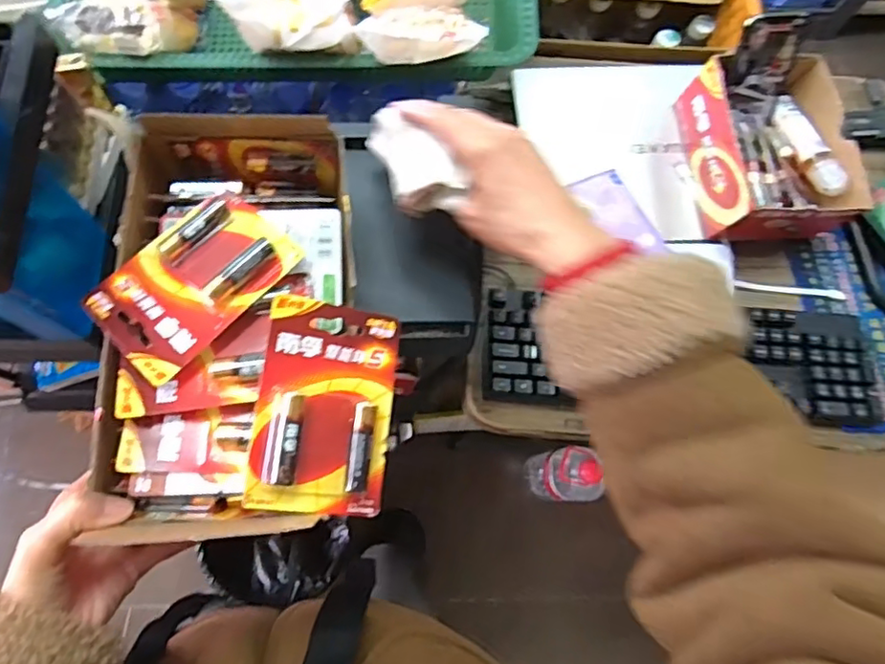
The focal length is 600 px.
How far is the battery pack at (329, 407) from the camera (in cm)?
34.3
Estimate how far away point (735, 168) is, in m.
0.662
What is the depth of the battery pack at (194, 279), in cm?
36.6
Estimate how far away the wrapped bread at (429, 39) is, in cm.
57.1
